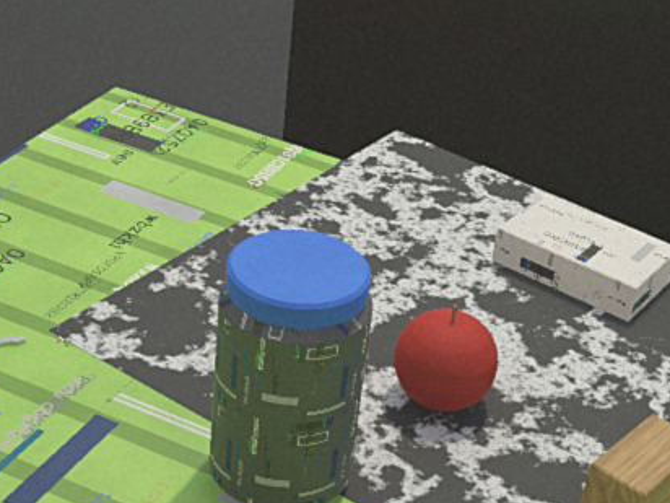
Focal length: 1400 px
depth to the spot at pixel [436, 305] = 35.8 inches.
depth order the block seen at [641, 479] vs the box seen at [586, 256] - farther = The box.
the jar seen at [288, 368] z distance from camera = 26.5 inches.
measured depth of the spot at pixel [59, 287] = 34.9 inches.
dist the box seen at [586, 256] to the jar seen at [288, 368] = 12.6 inches.
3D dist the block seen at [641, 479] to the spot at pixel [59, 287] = 15.1 inches.
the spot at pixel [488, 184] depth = 41.5 inches.
